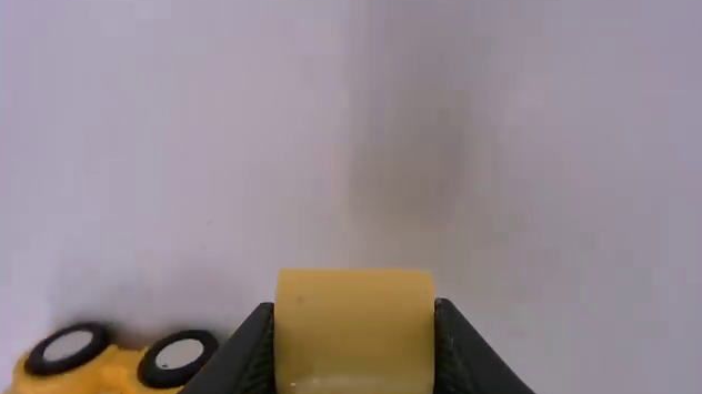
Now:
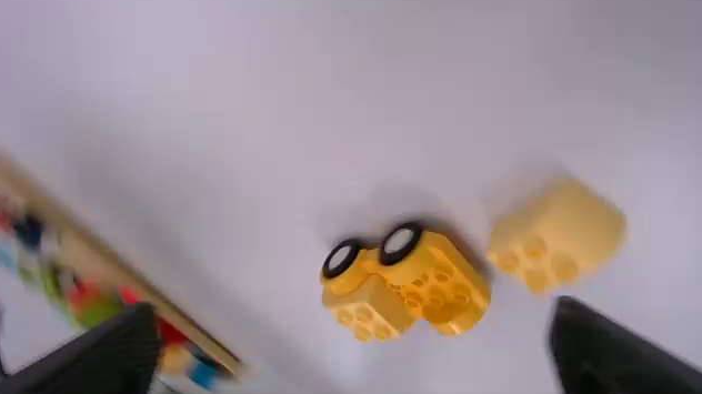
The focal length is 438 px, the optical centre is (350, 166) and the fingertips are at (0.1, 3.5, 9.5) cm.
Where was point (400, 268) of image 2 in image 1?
out of view
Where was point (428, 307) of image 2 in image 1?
out of view
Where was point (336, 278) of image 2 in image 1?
[45, 378]
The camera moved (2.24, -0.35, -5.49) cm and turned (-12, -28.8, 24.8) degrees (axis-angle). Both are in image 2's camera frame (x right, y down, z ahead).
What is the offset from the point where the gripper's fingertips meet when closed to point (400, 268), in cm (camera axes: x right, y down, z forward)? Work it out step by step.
In image 1: out of view, so can't triangulate
Depth by eye ≈ 22.0 cm
Right of the camera = (x - centre x) * depth / focal length = (400 - 350) * 22.0 / 438 = 2.5 cm
Down from the camera = (y - centre y) * depth / focal length = (268 - 166) * 22.0 / 438 = 5.1 cm
From the fingertips = (right, down, depth) - fingertips = (2.5, 5.1, 22.0) - (0.1, 3.5, 9.5) = (2.4, 1.6, 12.5) cm
Is that point where the fingertips would close? no
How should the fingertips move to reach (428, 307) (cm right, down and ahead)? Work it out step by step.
In image 1: out of view, so can't triangulate
Depth by eye ≈ 23.9 cm
Right of the camera = (x - centre x) * depth / focal length = (428 - 350) * 23.9 / 438 = 4.3 cm
Down from the camera = (y - centre y) * depth / focal length = (307 - 166) * 23.9 / 438 = 7.7 cm
From the fingertips = (right, down, depth) - fingertips = (4.3, 7.7, 23.9) - (0.1, 3.5, 9.5) = (4.2, 4.2, 14.4) cm
Is that point where the fingertips would close? no
